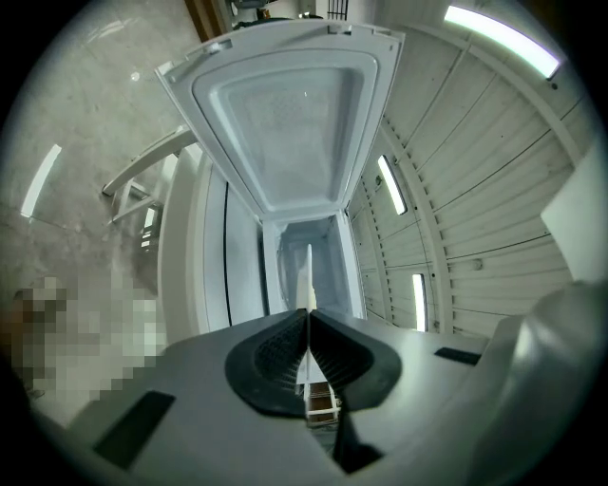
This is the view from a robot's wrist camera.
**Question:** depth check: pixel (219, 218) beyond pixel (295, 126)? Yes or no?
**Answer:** yes

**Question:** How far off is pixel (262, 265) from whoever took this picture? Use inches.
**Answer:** 14.4in

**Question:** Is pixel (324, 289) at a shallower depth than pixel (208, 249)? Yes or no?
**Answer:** no

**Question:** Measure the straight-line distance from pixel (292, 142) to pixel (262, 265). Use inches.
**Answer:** 11.5in

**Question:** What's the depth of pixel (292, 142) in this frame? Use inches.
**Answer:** 7.0in

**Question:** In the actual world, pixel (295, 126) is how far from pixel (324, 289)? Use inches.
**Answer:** 21.8in

